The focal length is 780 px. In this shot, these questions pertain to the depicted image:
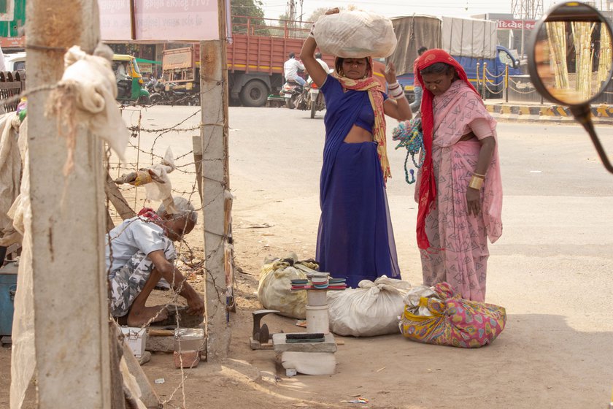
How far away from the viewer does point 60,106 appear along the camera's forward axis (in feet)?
6.10

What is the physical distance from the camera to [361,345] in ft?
16.1

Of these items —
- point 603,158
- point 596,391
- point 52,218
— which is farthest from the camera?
point 596,391

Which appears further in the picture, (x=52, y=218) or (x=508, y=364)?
(x=508, y=364)

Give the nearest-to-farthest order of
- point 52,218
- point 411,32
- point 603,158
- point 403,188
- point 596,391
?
point 603,158 < point 52,218 < point 596,391 < point 403,188 < point 411,32

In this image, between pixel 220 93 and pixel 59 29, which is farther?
pixel 220 93

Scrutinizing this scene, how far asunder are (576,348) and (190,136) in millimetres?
11626

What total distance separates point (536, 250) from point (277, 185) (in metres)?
4.48

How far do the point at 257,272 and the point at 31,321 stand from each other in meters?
4.20

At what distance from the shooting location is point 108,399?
2258mm

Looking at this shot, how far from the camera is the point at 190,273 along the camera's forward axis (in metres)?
6.29

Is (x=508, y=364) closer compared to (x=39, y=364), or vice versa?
(x=39, y=364)

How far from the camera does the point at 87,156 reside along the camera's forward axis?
211cm

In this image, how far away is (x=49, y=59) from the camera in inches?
83.1

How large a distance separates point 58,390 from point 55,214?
0.49 metres

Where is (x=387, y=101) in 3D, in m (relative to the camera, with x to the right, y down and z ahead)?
(0.58, -0.74, 5.57)

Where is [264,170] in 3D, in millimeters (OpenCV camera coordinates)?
(-653, -528, 12141)

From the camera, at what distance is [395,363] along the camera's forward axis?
14.8ft

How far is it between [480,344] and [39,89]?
3.53m

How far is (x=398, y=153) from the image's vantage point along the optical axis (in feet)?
45.0

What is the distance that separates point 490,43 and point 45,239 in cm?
2794

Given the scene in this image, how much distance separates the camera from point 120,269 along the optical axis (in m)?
4.75

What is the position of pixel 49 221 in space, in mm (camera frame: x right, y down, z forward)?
(-694, 46, 2104)
